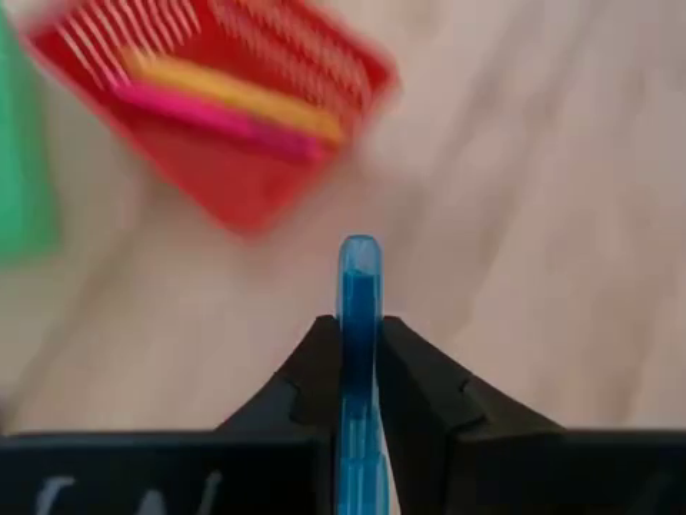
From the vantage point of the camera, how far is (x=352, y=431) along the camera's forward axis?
0.321ft

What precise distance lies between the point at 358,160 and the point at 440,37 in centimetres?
10.7

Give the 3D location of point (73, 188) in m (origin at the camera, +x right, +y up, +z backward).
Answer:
(-0.152, 0.039, -0.252)

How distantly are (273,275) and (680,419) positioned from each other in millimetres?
222

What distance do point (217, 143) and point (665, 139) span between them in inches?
10.76

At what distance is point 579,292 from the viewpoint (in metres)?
0.26

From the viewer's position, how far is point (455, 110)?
28.7cm

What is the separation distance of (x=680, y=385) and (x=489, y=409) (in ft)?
0.80

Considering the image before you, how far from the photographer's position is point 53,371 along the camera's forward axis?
222 mm

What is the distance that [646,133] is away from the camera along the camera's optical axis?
11.60 inches

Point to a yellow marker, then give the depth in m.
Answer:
[233, 92], 0.259 m

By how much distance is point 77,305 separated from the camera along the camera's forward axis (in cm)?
23.3

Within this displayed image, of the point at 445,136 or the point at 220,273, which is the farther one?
the point at 445,136

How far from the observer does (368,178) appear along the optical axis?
0.881 ft

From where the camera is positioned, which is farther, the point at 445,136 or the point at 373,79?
the point at 445,136

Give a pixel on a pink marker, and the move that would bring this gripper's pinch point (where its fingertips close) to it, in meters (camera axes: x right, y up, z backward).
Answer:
(217, 120), offset (-0.074, 0.096, -0.146)

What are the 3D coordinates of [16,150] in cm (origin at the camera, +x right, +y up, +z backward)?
(-14.4, 4.7, -19.5)

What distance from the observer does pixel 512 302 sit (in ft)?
0.83
